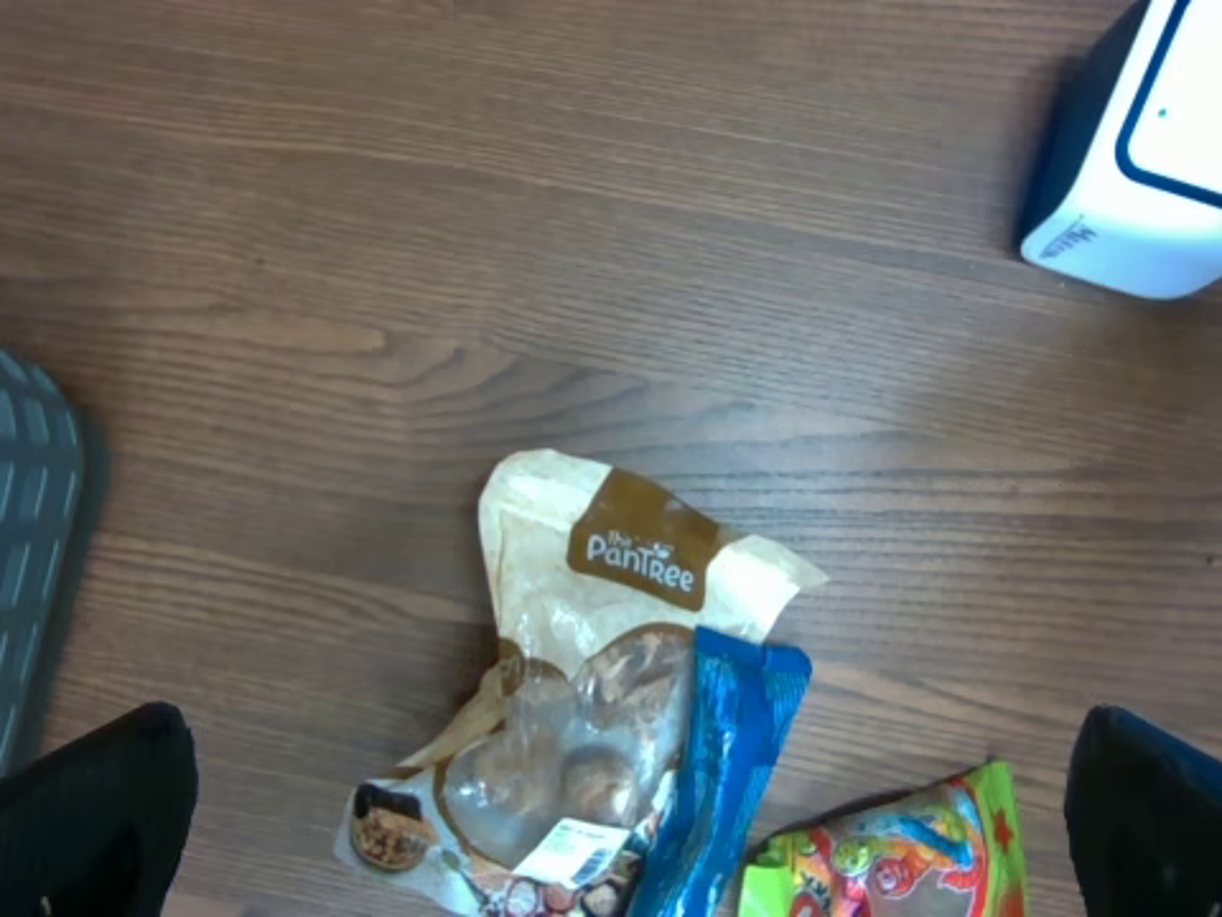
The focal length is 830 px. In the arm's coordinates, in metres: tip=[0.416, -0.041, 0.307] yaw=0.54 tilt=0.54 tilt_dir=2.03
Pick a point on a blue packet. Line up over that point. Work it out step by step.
Blue packet: at (749, 676)
Going straight down, the gripper lands at: (584, 591)
Gap right in the image ≈ 0.077 m
Gap up in the image ≈ -0.039 m
Image right, in the arm's axes = (cos(yaw), sin(yaw)) = (cos(0.54), sin(0.54)) = (0.858, 0.514)
Image up, in the arm's axes = (-sin(yaw), cos(yaw)) = (-0.514, 0.858)
Move = gap right × image right + gap up × image up = 0.077 × (0.858, 0.514) + (-0.039) × (-0.514, 0.858) = (0.086, 0.006) m
New position = tip + move = (0.416, -0.041) + (0.086, 0.006) = (0.502, -0.035) m
Distance to move = √(0.086² + 0.006²) = 0.086 m
Lined up to begin with (within 0.02 m)? 0.086 ≥ 0.02, so no
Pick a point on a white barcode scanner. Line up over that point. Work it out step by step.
White barcode scanner: at (1195, 98)
Going straight down, the gripper lands at: (584, 591)
Gap right in the image ≈ 0.260 m
Gap up in the image ≈ 0.215 m
Image right, in the arm's axes = (cos(yaw), sin(yaw)) = (cos(0.54), sin(0.54)) = (0.858, 0.514)
Image up, in the arm's axes = (-sin(yaw), cos(yaw)) = (-0.514, 0.858)
Move = gap right × image right + gap up × image up = 0.260 × (0.858, 0.514) + 0.215 × (-0.514, 0.858) = (0.113, 0.318) m
New position = tip + move = (0.416, -0.041) + (0.113, 0.318) = (0.529, 0.277) m
Distance to move = √(0.113² + 0.318²) = 0.337 m
Lined up to begin with (within 0.02 m)? 0.337 ≥ 0.02, so no
